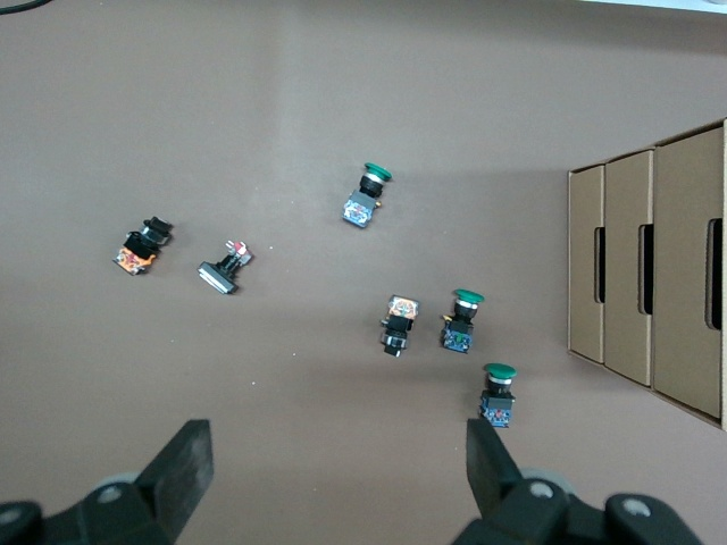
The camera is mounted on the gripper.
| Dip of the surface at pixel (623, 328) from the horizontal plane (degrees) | 89 |
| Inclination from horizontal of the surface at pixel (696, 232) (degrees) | 90 |
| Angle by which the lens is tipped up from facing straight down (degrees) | 3 |
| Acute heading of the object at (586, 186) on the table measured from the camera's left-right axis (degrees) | 89 |
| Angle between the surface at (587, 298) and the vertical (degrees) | 1 |
